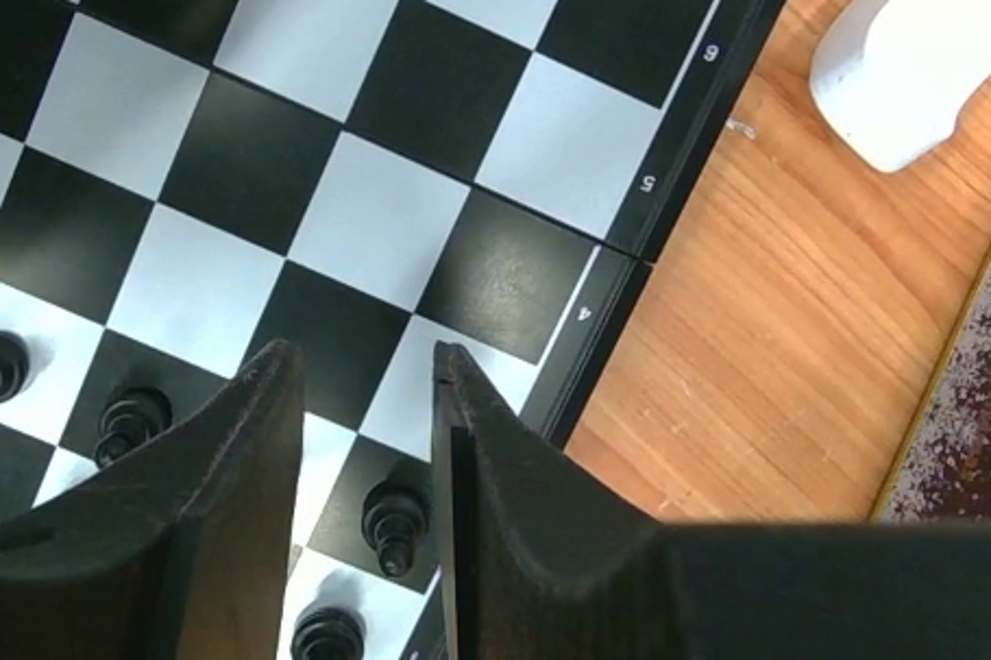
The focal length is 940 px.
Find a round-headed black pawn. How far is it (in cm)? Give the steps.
Pixel: (395, 515)
Edges: (395, 484), (395, 576)
Size in the image = 576 - 484 = 92 px
True size ≈ 2.1 cm
Depth = focal length * true size / size in the image = 940 * 2.1 / 92 = 21.5 cm
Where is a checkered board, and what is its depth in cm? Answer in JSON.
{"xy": [273, 64], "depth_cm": 20.5}
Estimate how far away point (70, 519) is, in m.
0.079
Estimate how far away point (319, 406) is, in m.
0.218
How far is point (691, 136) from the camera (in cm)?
21.0
